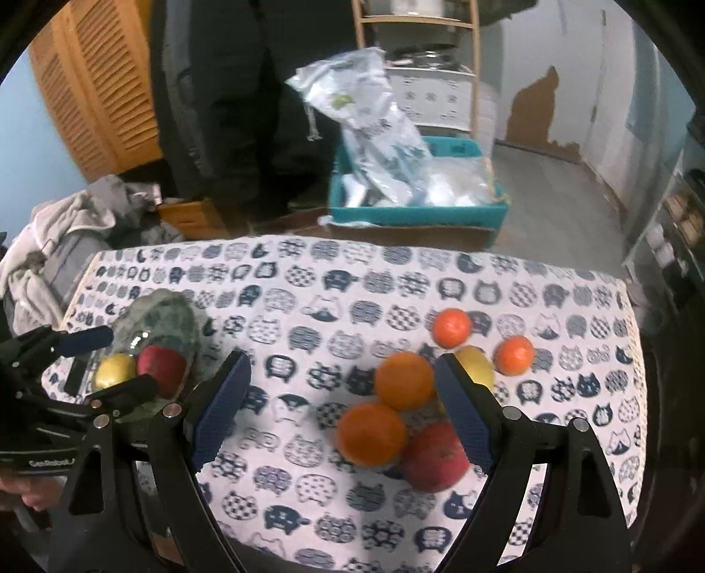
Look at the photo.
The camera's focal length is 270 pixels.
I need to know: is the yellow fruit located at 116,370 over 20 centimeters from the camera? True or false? True
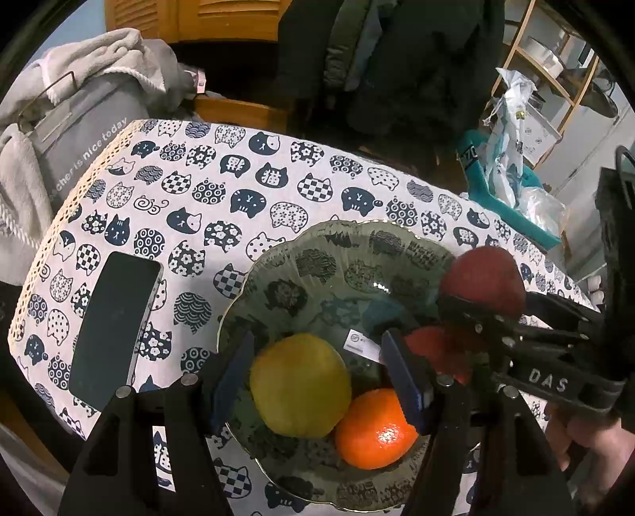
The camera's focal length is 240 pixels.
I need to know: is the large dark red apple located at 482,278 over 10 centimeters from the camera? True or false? True
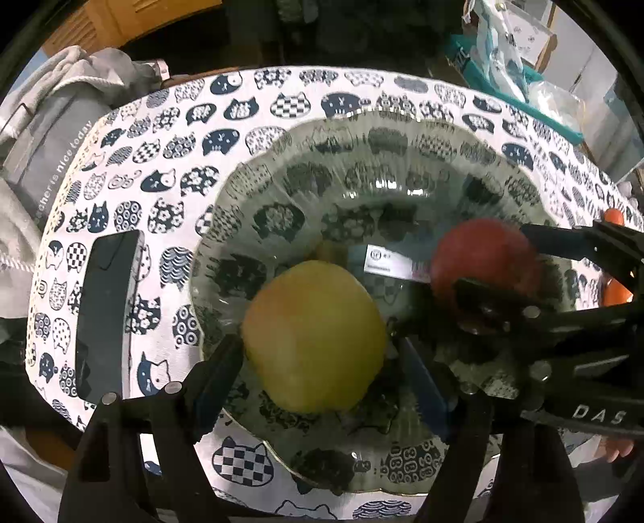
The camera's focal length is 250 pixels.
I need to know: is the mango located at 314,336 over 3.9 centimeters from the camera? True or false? True
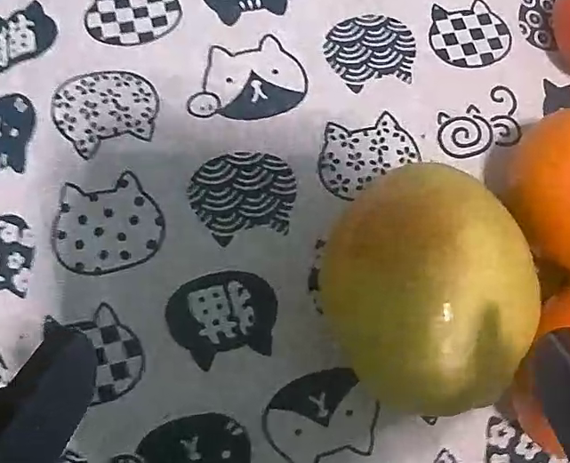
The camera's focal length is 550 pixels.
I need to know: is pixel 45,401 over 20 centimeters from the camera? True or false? False
